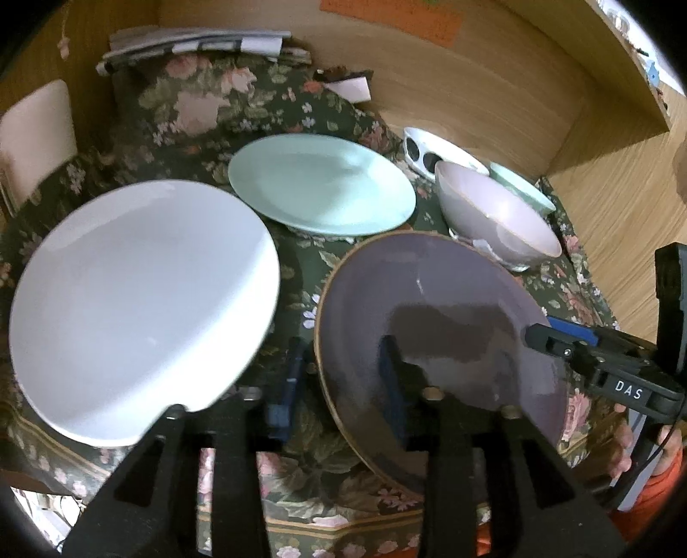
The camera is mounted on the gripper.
> how far past pixel (226, 290) is pixel (543, 236), depth-wise
a) 2.0 cm
b) 9.2 cm
c) 4.3 cm
d) 19.9 cm
b
> how far past pixel (278, 431) is the purple plate at (430, 309), depth-wise
a) 17.9 cm
b) 11.0 cm
b
> how far past pixel (138, 254) is pixel (432, 197), depth-wise
a) 32.9 cm
b) 16.0 cm
b
> how far past pixel (235, 177) is pixel (436, 138), depth-wise
a) 29.3 cm
b) 17.8 cm
c) 10.9 cm
d) 6.6 cm
b
> How far is the purple plate at (430, 309) located from pixel (432, 197)?
a) 28.4 cm
b) 11.6 cm
c) 44.3 cm
d) 18.2 cm
d
> Checking: how far is pixel (235, 177) from pixel (543, 236)?
a) 15.4 cm
b) 7.2 cm
c) 69.5 cm
d) 32.7 cm
d
